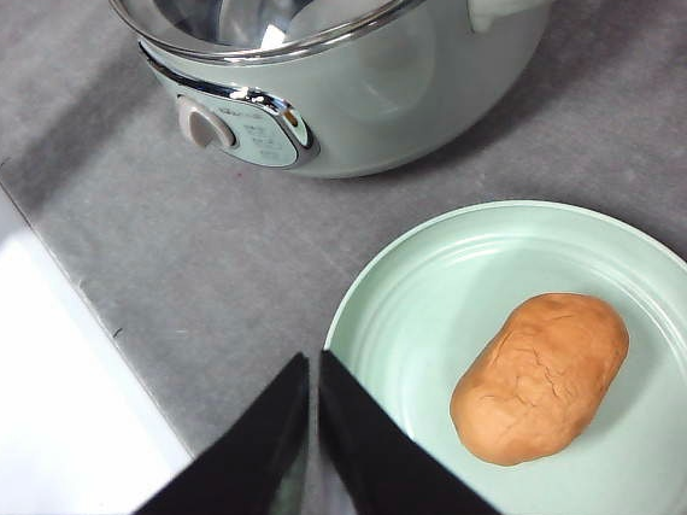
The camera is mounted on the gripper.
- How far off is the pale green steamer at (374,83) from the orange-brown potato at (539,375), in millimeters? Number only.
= 151
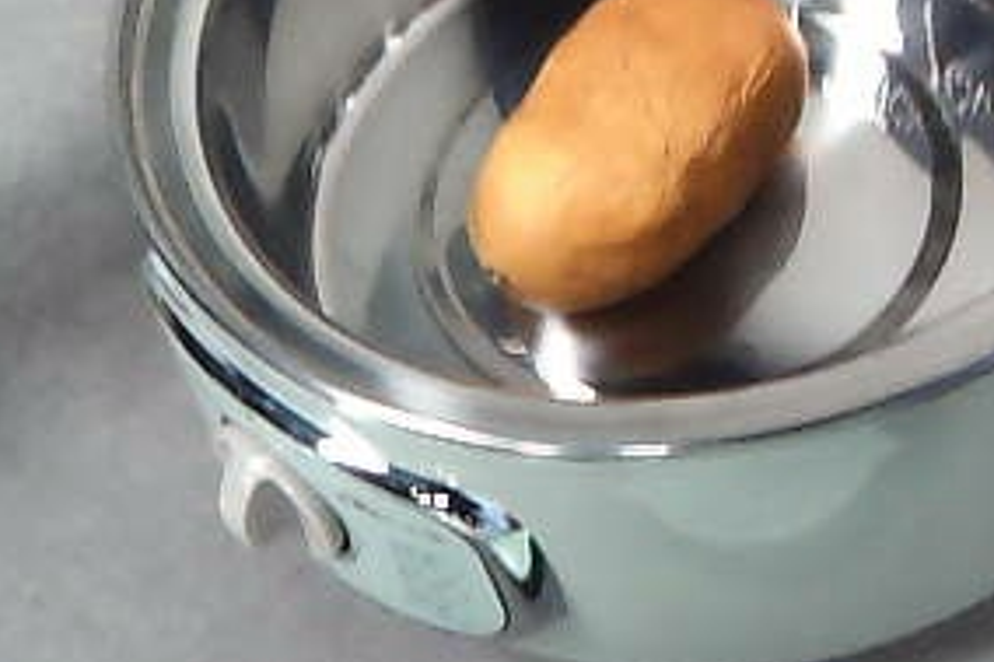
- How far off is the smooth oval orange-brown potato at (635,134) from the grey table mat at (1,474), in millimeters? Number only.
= 224
